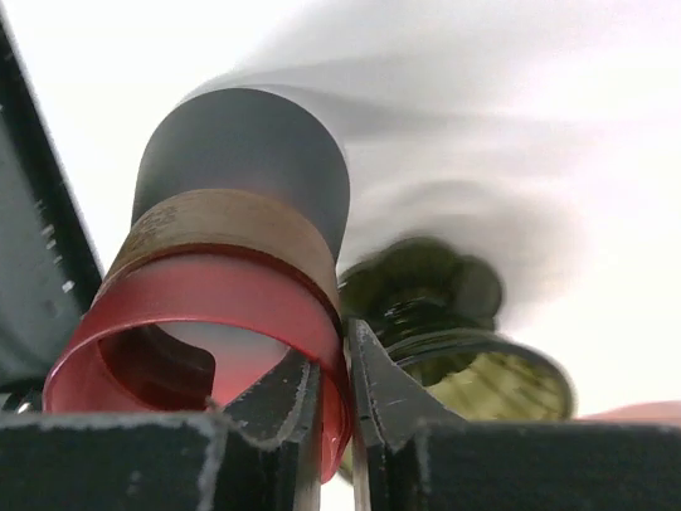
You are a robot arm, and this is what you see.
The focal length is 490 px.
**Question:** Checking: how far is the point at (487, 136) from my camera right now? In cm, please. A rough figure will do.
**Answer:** 22 cm.

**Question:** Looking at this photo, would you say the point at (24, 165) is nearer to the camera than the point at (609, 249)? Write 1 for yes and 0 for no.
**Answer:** 1

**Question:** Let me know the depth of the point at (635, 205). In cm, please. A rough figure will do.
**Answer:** 24 cm.

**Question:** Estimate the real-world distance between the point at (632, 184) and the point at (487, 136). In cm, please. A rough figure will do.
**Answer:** 8 cm.

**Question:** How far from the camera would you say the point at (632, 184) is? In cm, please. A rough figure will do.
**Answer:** 23 cm.

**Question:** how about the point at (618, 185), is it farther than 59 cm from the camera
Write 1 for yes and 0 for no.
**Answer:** 0

